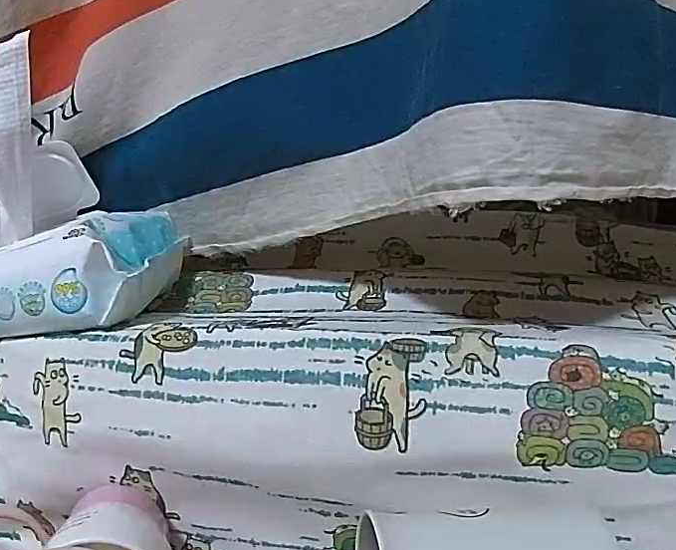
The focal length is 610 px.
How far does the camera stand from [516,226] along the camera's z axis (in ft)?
1.45

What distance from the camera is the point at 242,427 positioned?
1.001 feet

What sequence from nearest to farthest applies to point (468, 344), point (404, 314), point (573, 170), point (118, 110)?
1. point (573, 170)
2. point (468, 344)
3. point (404, 314)
4. point (118, 110)

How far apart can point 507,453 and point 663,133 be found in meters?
0.19

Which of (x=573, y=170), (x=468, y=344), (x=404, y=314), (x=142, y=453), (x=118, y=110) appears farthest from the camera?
(x=118, y=110)

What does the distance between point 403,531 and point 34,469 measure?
0.24 metres

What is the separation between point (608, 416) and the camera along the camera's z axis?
270 millimetres

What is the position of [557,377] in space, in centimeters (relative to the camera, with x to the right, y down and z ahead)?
(10.5, 4.7, 27.8)

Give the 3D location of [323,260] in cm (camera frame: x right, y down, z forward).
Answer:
(-1.1, -1.1, 46.6)

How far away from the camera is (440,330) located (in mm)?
311

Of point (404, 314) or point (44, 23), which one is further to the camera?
point (44, 23)

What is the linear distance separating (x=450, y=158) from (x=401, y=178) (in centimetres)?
5.2

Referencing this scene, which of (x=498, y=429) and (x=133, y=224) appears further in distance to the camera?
(x=133, y=224)

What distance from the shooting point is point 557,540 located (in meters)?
0.23

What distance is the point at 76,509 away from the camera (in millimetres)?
305

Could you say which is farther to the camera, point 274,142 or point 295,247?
point 295,247

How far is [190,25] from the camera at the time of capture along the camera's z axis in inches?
14.69

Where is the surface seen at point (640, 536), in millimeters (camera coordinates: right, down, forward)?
(158, 131, 269)

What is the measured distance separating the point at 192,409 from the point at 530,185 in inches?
7.91

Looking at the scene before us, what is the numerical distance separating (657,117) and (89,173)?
0.37m

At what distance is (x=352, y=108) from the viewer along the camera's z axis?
34.6 centimetres

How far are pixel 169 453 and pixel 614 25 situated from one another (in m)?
0.32

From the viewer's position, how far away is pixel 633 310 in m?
0.35
